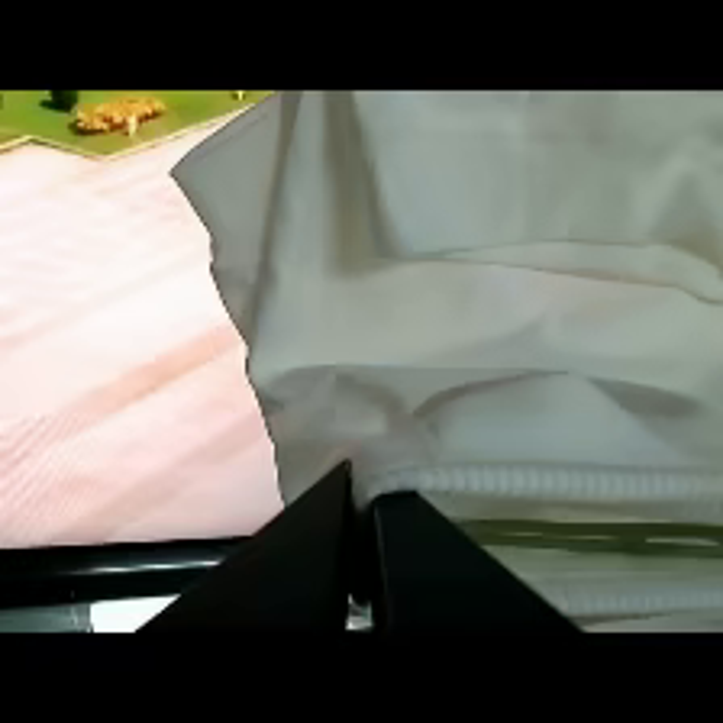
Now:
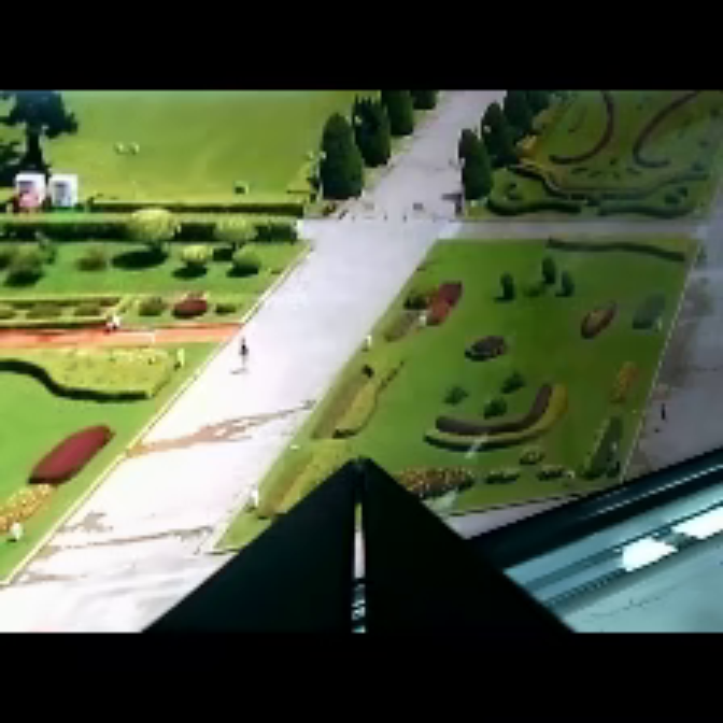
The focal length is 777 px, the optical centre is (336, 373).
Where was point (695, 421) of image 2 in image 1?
out of view
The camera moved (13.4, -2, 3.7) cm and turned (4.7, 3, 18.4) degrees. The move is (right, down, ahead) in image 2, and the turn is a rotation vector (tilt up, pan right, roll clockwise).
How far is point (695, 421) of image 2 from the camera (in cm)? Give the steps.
In image 1: out of view, so can't triangulate
Estimated depth ≈ 58.1 cm
